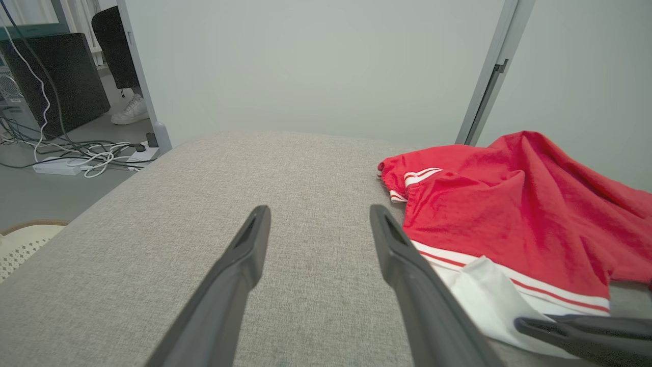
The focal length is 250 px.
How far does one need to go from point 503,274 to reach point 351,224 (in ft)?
0.425

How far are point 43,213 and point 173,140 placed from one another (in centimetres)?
51.5

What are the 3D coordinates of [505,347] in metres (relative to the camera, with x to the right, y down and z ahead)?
(0.125, 0.118, 0.170)

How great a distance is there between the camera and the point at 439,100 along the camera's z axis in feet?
2.290

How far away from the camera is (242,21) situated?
650 mm

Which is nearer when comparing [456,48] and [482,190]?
[482,190]

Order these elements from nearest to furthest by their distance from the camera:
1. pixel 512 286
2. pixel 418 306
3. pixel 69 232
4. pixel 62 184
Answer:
pixel 418 306 → pixel 512 286 → pixel 69 232 → pixel 62 184

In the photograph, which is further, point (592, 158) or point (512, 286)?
point (592, 158)

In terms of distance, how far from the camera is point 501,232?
0.230 m

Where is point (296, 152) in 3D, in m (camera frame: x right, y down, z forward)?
(-0.046, -0.040, 0.400)

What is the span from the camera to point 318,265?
0.215 meters

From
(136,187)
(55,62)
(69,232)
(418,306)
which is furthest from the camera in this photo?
(55,62)

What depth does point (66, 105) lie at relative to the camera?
1340 millimetres

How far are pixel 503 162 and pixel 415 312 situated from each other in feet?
1.156

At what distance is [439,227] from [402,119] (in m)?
0.563

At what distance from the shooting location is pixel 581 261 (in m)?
0.201

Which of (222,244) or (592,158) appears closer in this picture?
(222,244)

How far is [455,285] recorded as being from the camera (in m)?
0.194

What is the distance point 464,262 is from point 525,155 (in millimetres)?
207

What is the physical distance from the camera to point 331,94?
72.4 cm

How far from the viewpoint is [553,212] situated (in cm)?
24.3

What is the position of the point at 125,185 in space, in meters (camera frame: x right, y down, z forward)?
(-0.270, 0.010, 0.334)

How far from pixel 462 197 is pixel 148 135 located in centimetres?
136.0
